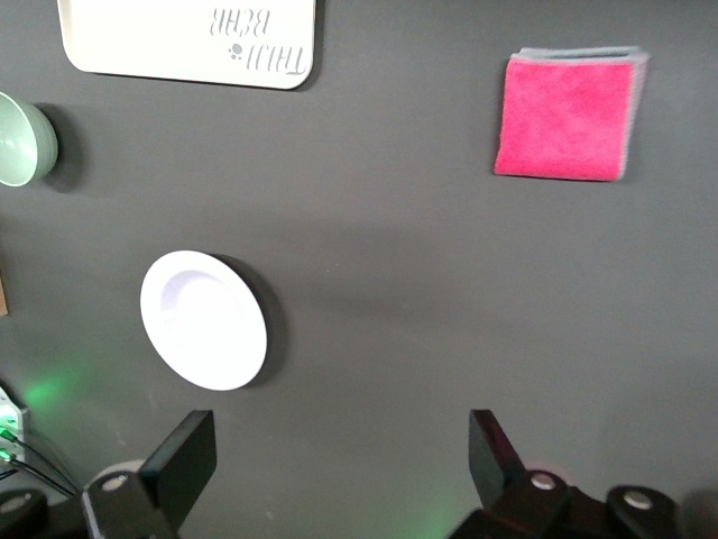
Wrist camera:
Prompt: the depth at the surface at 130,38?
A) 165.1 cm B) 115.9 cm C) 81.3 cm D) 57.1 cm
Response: D)

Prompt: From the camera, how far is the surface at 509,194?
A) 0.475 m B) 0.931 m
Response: A)

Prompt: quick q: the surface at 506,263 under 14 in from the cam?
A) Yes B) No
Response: B)

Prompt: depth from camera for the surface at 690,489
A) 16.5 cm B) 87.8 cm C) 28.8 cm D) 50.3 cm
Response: D)

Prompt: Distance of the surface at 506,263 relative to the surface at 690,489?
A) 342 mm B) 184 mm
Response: A)

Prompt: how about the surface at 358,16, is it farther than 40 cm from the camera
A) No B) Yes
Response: B)

